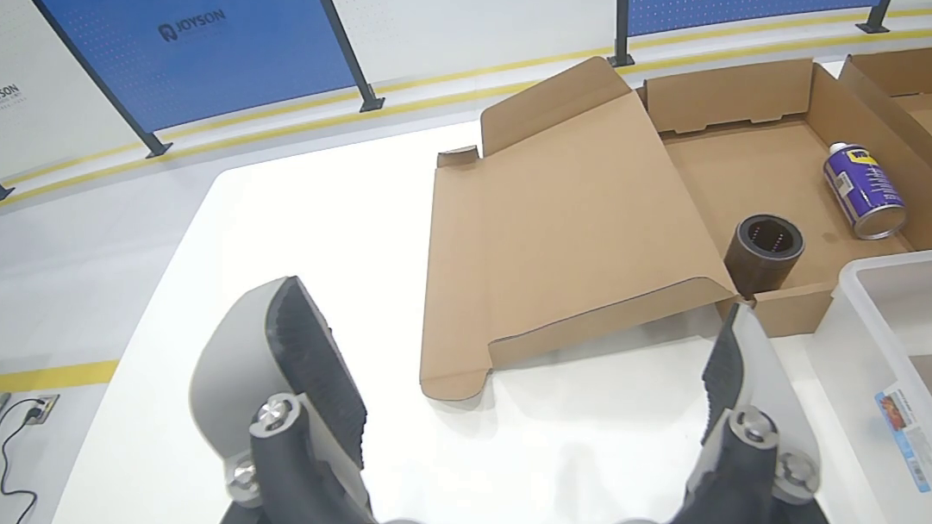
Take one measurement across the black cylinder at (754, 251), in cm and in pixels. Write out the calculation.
True size: about 4.9 cm
Opposite edges: (733, 238), (788, 273)
Apparent size = sqrt((788 - 733)^2 + (273 - 238)^2) = 65 px
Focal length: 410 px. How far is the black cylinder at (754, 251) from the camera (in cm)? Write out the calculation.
Distance from the camera = focal length * true size / apparent size = 410 * 4.9 / 65 = 30.9 cm
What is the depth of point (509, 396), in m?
0.348
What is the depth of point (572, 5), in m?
2.111
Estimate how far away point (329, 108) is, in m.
2.453
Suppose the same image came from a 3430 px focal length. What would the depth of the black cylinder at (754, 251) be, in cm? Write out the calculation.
Distance from the camera = focal length * true size / apparent size = 3430 * 4.9 / 65 = 258.6 cm
